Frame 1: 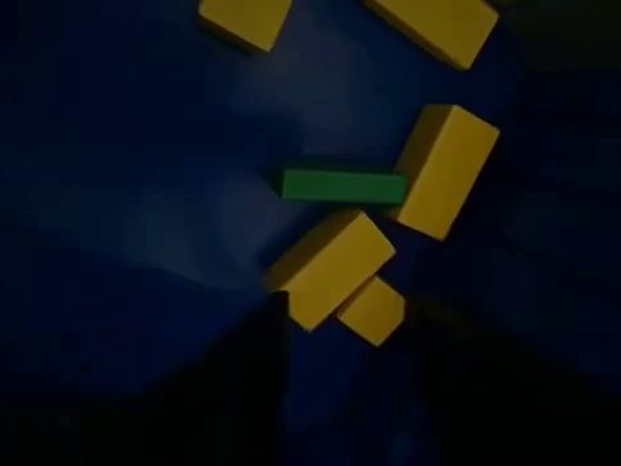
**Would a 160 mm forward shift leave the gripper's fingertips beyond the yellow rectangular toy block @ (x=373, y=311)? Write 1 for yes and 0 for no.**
1

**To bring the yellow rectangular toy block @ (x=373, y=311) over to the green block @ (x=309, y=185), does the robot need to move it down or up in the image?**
up

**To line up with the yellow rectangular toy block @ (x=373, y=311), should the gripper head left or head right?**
right

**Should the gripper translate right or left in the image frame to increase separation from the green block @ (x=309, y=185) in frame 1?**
right

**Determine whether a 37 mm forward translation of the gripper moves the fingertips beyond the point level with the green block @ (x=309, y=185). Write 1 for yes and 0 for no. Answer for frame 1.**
0

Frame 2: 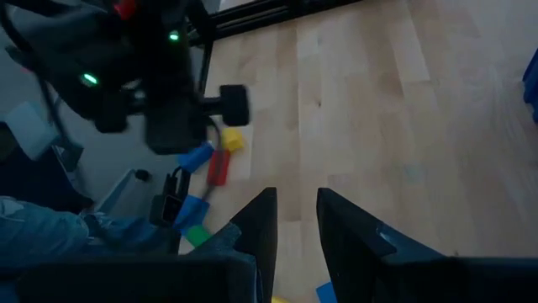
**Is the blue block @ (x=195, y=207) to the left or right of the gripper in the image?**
left

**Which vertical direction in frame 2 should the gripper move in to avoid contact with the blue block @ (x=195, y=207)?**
up

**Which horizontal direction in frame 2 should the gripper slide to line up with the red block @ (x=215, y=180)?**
left

